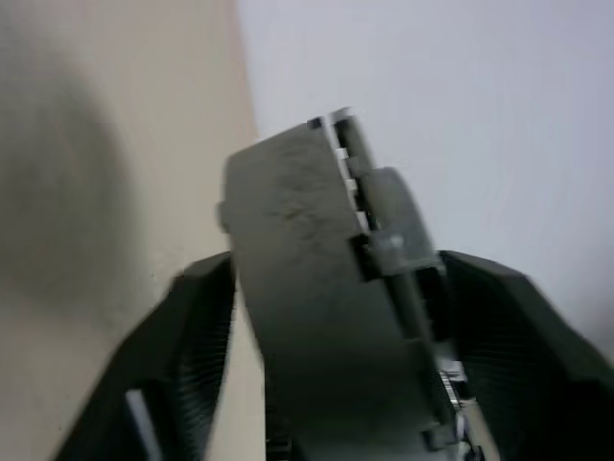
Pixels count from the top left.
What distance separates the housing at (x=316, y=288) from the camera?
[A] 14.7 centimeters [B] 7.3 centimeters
B
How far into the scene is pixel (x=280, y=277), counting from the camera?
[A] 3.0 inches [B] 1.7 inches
A
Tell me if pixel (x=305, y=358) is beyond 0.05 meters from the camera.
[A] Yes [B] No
A
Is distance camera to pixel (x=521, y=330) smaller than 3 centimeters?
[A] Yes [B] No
B
